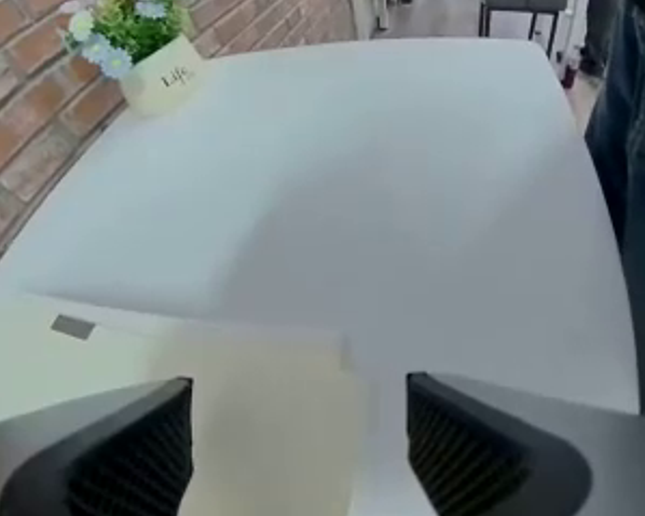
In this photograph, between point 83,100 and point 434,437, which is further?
point 83,100

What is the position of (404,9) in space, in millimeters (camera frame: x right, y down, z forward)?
(661, -1869, 2047)

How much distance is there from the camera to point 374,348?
19.2 cm

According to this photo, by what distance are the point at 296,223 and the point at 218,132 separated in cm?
17.7

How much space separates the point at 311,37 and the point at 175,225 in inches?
44.67

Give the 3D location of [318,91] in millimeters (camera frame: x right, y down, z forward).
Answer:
(-3, -192, 346)

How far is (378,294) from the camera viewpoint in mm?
209

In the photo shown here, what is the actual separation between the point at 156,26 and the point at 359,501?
0.503m

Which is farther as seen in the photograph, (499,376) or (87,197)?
(87,197)

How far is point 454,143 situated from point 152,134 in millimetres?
364

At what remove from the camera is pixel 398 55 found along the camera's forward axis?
356 millimetres

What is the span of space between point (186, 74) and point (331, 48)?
0.684 ft

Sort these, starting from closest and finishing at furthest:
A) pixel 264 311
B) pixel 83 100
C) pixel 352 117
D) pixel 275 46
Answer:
1. pixel 264 311
2. pixel 352 117
3. pixel 83 100
4. pixel 275 46

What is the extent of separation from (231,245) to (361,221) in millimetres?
103

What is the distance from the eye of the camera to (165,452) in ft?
0.226

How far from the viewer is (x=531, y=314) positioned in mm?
183

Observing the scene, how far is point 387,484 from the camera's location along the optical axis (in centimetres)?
15.3

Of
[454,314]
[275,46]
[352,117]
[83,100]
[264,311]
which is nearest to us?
[454,314]

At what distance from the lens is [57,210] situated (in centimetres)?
33.4

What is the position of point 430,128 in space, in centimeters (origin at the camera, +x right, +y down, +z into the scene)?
(10.0, -11.6, 27.6)

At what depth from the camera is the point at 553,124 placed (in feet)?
0.824

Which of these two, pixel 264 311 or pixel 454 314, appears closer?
pixel 454 314

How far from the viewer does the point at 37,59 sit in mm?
291
